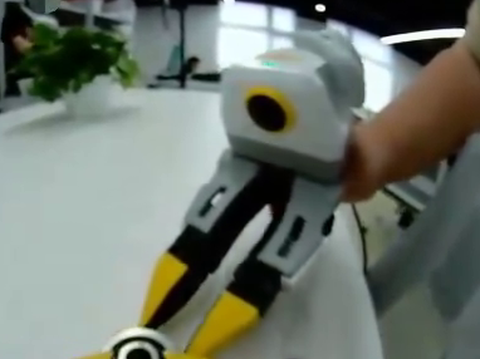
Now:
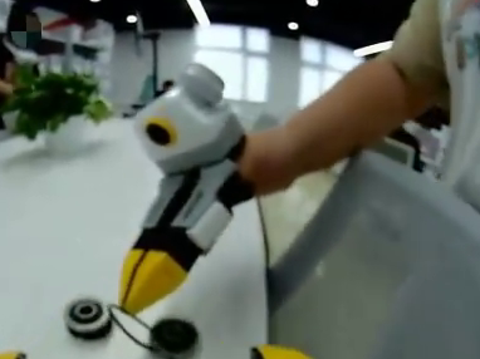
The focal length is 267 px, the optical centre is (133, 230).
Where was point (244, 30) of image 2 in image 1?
[270, 9]
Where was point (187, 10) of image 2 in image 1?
out of view
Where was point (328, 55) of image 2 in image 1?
[355, 41]
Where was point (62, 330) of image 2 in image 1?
out of view
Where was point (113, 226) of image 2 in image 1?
[162, 205]
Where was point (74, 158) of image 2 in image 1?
[100, 123]
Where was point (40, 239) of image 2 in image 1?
[59, 220]
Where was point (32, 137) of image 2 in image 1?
[51, 100]
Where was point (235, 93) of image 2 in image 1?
hidden
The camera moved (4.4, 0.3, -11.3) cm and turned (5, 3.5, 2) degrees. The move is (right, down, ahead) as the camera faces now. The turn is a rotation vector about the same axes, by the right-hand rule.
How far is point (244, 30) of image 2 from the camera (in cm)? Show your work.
Match in image 1: (270, 9)
Lens distortion: too large to triangulate
Estimated depth ≈ 356.3 cm
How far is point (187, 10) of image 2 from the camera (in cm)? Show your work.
Match in image 1: out of view, so can't triangulate
Estimated depth ≈ 370.9 cm
